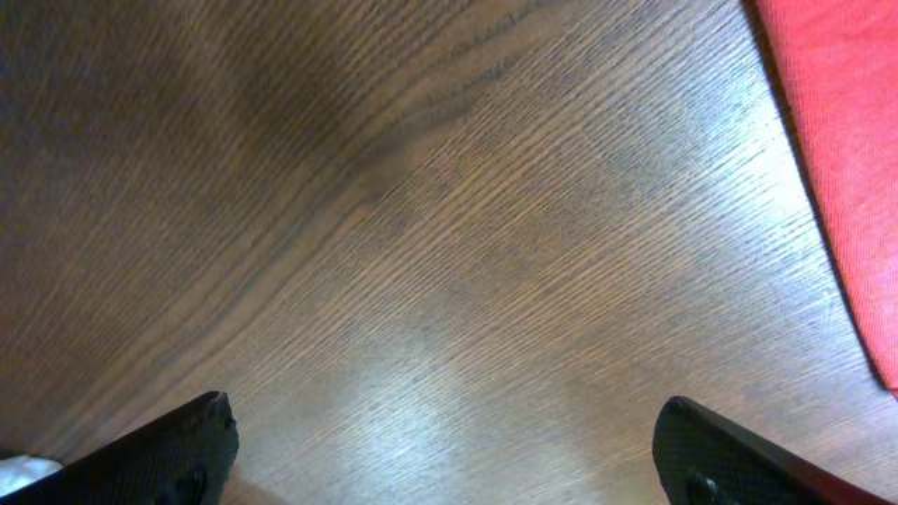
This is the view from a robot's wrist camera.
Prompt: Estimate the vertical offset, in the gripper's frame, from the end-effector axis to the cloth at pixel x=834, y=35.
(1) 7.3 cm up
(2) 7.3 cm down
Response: 1

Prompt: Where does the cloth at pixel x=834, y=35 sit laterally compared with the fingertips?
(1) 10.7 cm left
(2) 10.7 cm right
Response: 2

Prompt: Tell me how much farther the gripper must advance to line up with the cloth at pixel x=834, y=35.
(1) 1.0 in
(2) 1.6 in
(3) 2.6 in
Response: 3

